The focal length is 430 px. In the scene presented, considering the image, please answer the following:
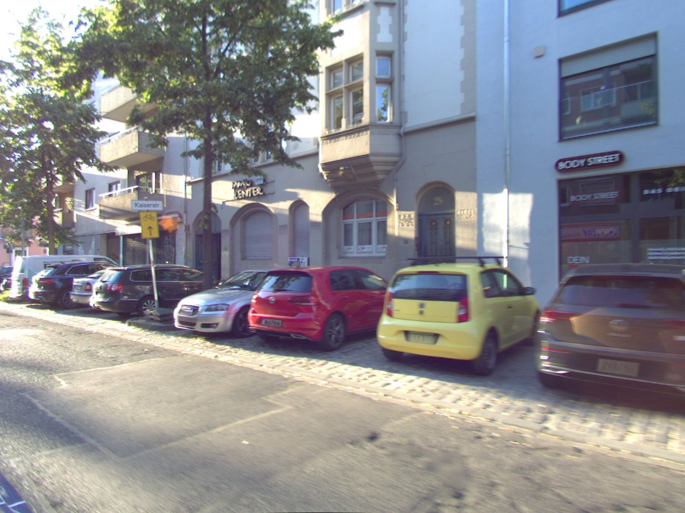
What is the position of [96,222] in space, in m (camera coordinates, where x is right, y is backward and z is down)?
(-16.29, -27.47, -2.16)

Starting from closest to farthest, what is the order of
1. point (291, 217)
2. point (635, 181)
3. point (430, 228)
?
1. point (635, 181)
2. point (430, 228)
3. point (291, 217)

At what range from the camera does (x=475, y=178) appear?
11.9m

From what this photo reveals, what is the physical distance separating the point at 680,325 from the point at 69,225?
34372 mm

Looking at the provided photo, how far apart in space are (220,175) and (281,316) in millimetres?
13979

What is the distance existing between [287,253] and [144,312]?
612 centimetres

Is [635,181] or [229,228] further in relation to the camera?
[229,228]

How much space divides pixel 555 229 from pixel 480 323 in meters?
6.33

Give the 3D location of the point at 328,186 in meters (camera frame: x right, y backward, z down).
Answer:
(-0.50, -15.05, -2.41)

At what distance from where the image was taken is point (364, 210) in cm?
1512

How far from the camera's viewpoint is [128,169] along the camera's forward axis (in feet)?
81.3

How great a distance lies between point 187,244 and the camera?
67.9ft

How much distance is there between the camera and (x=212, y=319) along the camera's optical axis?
8165 mm

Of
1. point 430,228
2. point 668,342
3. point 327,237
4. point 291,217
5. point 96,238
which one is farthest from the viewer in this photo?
point 96,238

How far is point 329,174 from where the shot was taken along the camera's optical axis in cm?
1447

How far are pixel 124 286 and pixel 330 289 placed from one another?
6928 millimetres

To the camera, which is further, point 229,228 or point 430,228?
point 229,228

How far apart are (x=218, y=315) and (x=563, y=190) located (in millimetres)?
8651

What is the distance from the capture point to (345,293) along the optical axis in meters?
7.65

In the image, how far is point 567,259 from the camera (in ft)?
35.2

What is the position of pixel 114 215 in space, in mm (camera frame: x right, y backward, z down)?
(-12342, -22556, -2176)

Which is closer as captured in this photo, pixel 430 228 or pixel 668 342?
pixel 668 342

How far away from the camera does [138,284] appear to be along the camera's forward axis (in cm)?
1155
